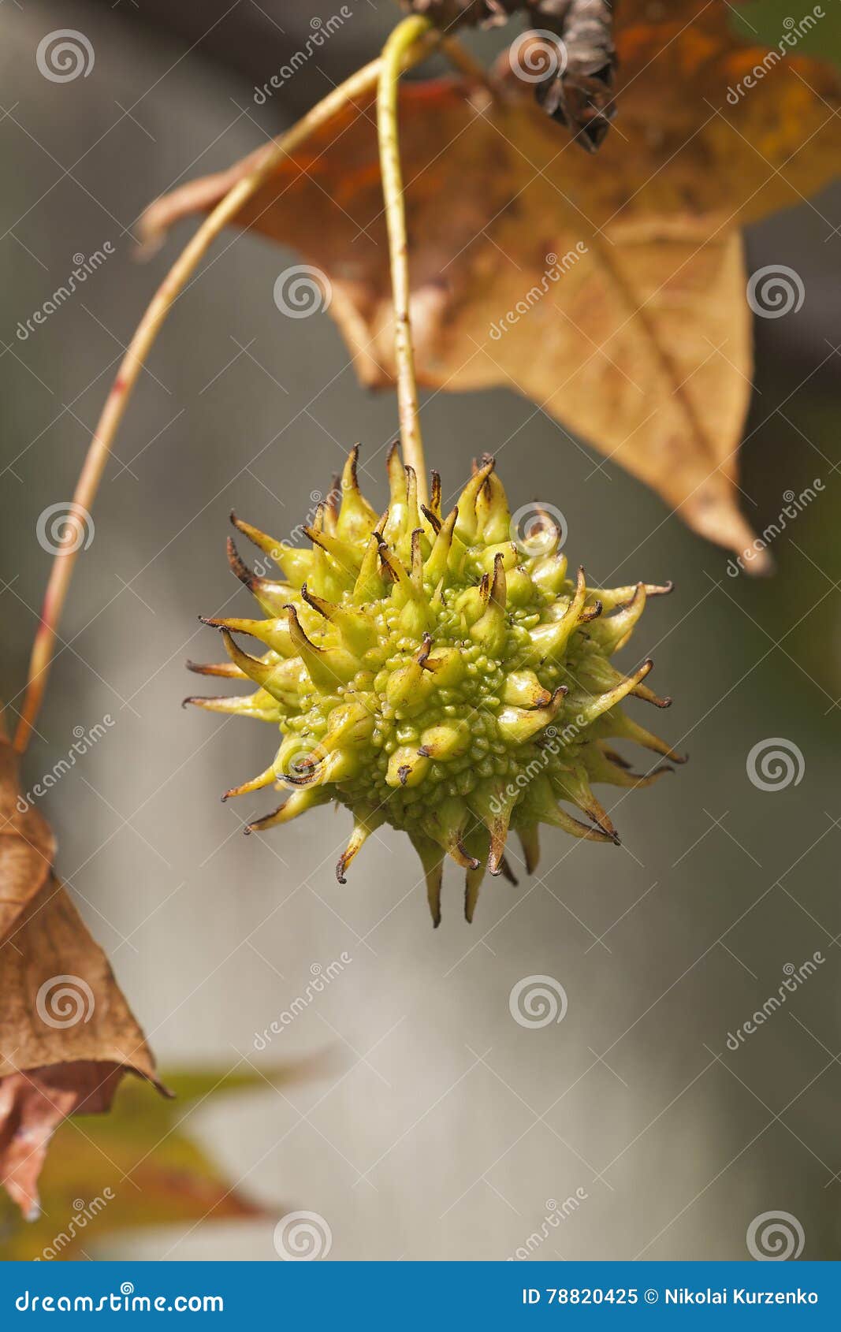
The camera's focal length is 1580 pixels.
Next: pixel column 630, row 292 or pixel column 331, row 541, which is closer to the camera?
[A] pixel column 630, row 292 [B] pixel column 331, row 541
[B] pixel column 331, row 541
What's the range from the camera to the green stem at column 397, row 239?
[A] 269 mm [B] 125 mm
[B] 125 mm
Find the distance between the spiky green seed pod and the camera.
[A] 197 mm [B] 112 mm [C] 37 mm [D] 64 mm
[B] 112 mm
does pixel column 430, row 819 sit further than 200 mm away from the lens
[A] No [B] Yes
[A] No
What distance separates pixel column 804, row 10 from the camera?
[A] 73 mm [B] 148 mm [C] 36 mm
[B] 148 mm
